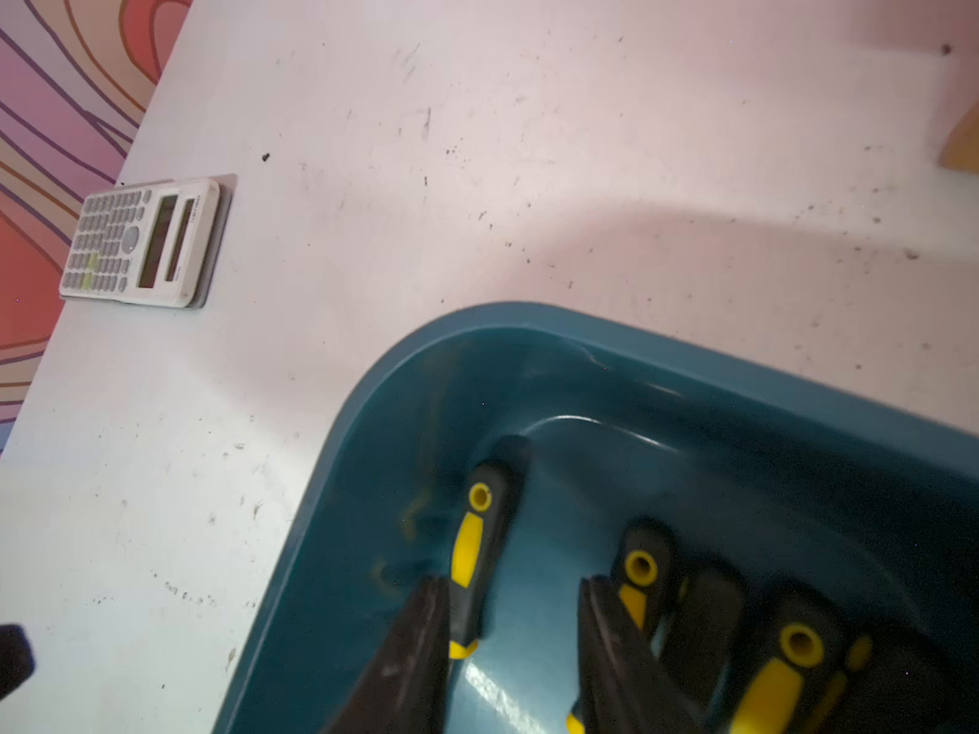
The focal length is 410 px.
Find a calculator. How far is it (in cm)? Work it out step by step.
Location: (142, 230)
Endpoints: (134, 303), (145, 185)
Span in pixels = sqrt((145 - 134)**2 + (303 - 185)**2) = 119 px
Real span ~ 8.4 cm
Depth = focal length * real span / span in pixels = 410 * 8.4 / 119 = 28.9 cm
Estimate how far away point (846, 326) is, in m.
0.12
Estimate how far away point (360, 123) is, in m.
0.23
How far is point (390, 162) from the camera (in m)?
0.21
